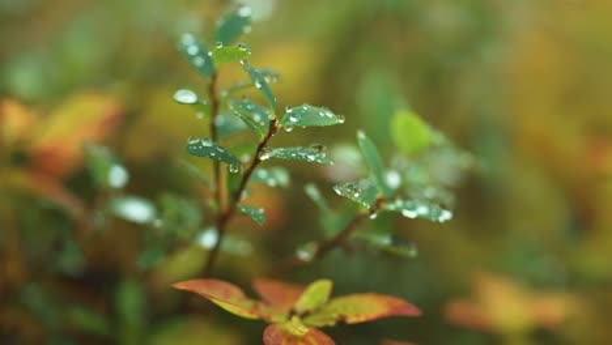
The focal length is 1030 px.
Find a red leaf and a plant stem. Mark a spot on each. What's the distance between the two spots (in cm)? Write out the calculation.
Red leaf: pixel (360, 310), depth ≈ 28.2 cm
Plant stem: pixel (237, 197), depth ≈ 28.3 cm
Offset in the image plane ≈ 4.6 cm
Depth offset = 28.3 - 28.2 = 0.1 cm
Distance = √(offset in the image plane² + depth offset²) = √(4.6² + 0.1²) = 4.6 cm
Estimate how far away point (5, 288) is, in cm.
35.3
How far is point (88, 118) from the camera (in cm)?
37.9
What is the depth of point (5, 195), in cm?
37.2
